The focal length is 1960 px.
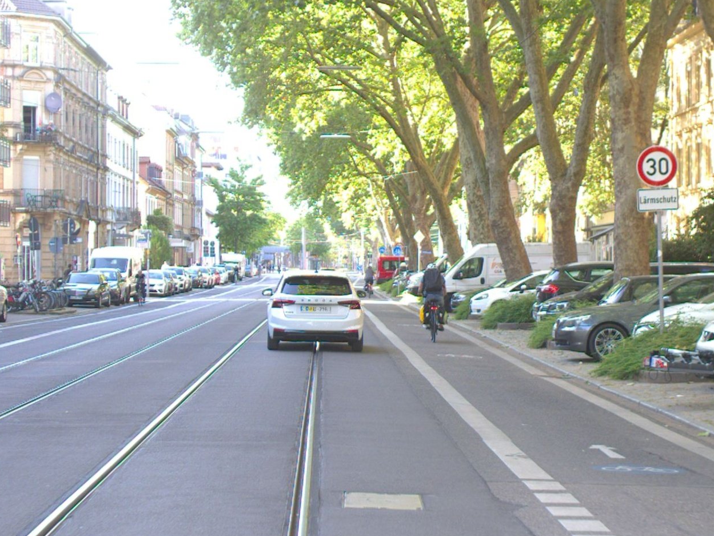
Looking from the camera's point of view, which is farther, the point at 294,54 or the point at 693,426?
the point at 294,54

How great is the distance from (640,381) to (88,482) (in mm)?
14350

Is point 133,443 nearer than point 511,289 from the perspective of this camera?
Yes

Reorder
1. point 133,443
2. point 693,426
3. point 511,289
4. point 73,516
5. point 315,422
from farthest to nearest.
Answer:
point 511,289 > point 693,426 > point 315,422 > point 133,443 > point 73,516

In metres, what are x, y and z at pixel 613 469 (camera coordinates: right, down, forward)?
(1.98, 1.54, 15.13)

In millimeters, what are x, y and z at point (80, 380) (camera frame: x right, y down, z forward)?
(-3518, 1418, 24837)

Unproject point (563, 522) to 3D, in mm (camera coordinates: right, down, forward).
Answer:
(1244, 1526, 11825)

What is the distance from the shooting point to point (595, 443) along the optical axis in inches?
691

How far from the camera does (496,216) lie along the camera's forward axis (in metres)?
71.7

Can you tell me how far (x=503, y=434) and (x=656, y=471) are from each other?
292 centimetres

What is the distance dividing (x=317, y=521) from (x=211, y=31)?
68.5 m

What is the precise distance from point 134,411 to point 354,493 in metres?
7.17

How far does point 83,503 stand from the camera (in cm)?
1243

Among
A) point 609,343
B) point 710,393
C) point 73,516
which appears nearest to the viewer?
point 73,516

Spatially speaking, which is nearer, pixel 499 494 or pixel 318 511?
pixel 318 511

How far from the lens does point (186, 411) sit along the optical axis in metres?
20.0

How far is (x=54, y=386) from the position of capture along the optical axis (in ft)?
77.1

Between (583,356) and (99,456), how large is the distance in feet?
62.6

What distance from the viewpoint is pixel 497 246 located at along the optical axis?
68106mm

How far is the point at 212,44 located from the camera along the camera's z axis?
79.5 metres

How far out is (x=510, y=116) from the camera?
59488 mm

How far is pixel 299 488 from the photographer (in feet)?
43.3

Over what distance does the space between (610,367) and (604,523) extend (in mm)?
17017
